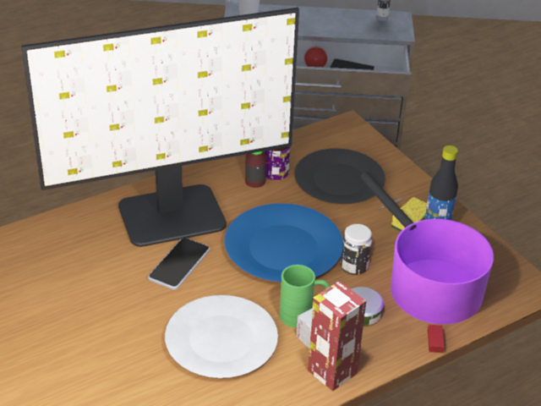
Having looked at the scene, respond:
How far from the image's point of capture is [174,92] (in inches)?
84.48

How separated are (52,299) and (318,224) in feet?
1.991

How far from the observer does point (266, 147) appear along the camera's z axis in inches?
91.27

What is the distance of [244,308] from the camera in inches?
83.47

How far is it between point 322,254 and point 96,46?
0.659 m

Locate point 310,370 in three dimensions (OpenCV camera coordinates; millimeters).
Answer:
(77, 322, 2000)

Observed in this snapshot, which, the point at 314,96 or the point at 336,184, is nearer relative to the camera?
the point at 336,184

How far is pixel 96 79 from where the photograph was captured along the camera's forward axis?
2.065 meters

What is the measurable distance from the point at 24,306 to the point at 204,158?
499mm

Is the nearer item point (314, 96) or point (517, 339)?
point (517, 339)

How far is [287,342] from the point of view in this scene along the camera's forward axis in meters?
2.065

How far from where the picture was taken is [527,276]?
2.240 metres

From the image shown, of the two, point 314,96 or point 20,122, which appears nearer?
point 314,96

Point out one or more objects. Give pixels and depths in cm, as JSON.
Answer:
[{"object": "block", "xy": [435, 338], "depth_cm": 206.3}, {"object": "bottle", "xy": [255, 169], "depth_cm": 241.2}]

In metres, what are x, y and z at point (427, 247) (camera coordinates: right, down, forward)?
(0.339, 0.096, 2.242)

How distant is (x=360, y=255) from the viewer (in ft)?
7.164

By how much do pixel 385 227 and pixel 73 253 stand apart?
0.694 meters

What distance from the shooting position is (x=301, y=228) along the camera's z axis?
7.646 ft
